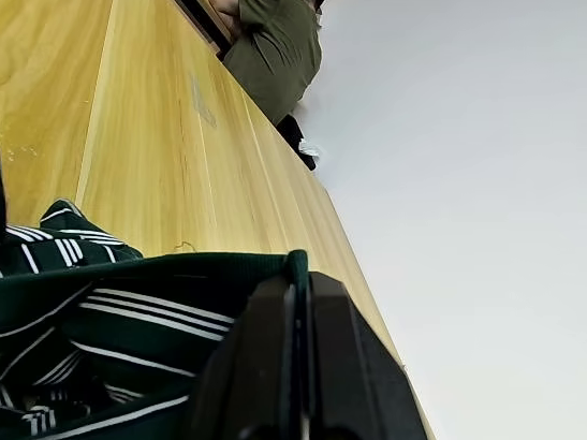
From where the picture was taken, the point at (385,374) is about 2.4 inches away.
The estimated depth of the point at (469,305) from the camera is 27.1 inches.
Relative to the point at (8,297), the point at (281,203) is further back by 21.3 inches.
